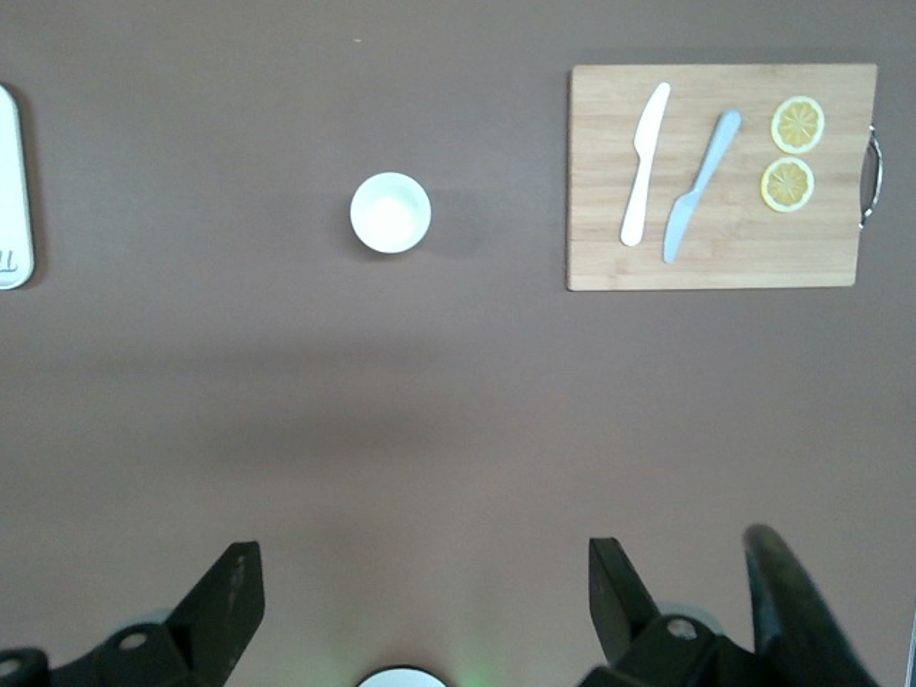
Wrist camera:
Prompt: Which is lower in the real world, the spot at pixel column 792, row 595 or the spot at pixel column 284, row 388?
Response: The spot at pixel column 284, row 388

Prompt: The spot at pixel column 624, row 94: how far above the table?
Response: 1.6 cm

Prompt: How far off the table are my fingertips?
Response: 47.5 cm

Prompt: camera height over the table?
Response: 62.8 cm

